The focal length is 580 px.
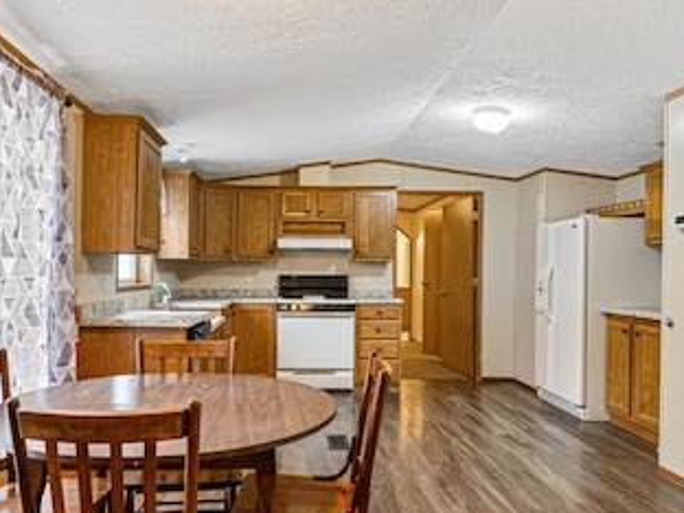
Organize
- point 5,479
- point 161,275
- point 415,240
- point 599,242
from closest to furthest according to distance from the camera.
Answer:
point 5,479 → point 599,242 → point 161,275 → point 415,240

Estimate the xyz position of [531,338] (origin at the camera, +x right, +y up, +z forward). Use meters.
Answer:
(1.89, -0.84, 6.09)

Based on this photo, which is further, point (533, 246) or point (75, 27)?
point (533, 246)

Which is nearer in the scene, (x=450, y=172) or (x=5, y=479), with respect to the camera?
(x=5, y=479)

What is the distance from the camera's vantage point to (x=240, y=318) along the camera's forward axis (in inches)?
225

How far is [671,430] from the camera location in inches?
138

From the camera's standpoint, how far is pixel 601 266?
4.87 meters

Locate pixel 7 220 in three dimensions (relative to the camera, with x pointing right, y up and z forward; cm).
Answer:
(-142, 15, 231)

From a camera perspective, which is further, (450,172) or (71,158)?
(450,172)

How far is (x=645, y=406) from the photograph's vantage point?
4303mm

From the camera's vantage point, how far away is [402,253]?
11.0m

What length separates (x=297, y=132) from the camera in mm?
4708

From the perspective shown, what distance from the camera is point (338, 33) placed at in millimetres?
2838

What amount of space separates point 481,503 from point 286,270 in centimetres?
379

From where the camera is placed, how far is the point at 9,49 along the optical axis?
2.40 meters

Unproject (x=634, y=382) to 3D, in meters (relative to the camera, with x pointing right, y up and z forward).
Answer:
(2.09, -0.92, 4.42)

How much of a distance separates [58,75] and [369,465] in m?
2.52

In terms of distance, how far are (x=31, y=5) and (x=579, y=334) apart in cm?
441

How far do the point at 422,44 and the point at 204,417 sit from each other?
89.9 inches

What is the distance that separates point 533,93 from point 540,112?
419 millimetres

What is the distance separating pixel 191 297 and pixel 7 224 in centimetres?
395

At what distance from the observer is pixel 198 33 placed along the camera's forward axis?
261 cm

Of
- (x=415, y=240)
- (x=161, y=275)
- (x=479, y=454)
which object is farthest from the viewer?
(x=415, y=240)
